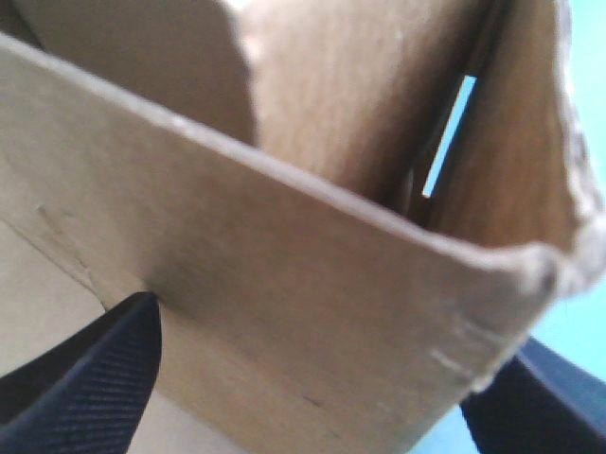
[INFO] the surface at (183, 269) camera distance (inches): 4
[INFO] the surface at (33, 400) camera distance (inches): 3
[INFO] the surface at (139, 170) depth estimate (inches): 3
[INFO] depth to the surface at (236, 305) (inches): 4
